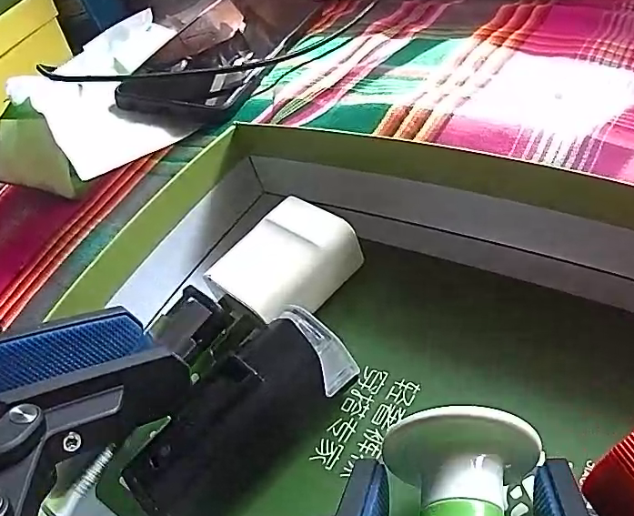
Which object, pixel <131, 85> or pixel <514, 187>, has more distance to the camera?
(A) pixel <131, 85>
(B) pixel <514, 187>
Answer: A
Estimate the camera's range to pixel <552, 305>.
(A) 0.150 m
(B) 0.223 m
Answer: A
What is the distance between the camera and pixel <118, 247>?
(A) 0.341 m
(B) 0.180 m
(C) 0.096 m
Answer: B
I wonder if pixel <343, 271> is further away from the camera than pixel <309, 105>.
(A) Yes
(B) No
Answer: B
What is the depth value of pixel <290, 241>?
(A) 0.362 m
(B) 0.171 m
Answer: B
